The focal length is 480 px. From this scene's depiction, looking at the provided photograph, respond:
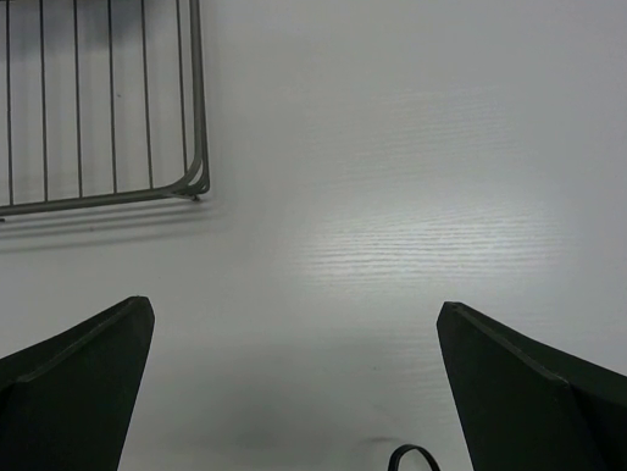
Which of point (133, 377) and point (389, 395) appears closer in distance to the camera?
point (133, 377)

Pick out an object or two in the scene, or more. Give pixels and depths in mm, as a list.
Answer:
- rack [198,128]: 372 mm

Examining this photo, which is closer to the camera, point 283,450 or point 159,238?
point 283,450

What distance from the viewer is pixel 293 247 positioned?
388mm

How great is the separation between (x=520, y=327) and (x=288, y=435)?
0.646 feet

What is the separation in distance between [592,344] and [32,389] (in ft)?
1.27

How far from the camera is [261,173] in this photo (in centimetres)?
39.7

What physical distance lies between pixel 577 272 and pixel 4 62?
51.9 centimetres

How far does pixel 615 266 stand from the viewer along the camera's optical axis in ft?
1.22

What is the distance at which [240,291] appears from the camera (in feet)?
1.27

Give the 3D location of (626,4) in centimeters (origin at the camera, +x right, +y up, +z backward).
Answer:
(25.6, 18.9, -39.9)

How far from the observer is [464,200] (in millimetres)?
384

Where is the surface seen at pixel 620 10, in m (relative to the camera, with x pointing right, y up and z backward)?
(0.251, 0.184, -0.399)

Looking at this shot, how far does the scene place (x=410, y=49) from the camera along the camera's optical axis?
15.88 inches

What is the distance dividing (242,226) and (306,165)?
0.07 metres

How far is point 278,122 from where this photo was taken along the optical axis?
40.2 cm

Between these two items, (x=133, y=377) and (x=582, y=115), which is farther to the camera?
(x=582, y=115)

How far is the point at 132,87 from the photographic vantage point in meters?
0.41
